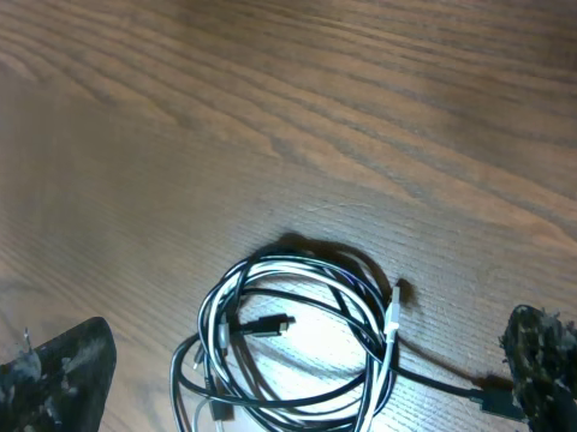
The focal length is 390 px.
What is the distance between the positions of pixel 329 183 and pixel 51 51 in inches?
10.99

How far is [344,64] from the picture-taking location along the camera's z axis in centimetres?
24.1

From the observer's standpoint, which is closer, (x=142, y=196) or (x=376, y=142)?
(x=376, y=142)

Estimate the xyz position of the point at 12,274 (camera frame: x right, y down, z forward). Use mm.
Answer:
(-266, 56, 381)

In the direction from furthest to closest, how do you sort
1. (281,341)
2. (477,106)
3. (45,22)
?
1. (45,22)
2. (281,341)
3. (477,106)

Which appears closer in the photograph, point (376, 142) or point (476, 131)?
point (476, 131)

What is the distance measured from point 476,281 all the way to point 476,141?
8.0cm

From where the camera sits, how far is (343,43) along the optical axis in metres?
0.24

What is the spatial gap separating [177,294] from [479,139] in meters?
0.24

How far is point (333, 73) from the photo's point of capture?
24.5 centimetres

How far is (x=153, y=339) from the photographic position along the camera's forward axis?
1.039 feet

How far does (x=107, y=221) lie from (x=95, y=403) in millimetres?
266

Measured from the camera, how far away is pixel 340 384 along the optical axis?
0.26m

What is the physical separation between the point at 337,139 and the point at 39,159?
27.9 centimetres

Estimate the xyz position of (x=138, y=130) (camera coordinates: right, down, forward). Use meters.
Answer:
(-0.117, -0.068, 0.309)

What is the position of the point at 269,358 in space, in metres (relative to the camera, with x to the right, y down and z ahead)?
(-0.013, 0.100, 0.276)

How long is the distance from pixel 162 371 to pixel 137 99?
0.714 feet

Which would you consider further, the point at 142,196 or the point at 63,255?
the point at 63,255

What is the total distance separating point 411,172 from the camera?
23.0 centimetres

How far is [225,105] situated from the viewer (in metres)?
0.28

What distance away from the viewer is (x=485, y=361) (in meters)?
0.22

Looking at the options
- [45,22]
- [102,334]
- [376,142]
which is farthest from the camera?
[45,22]

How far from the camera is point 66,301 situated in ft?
1.16
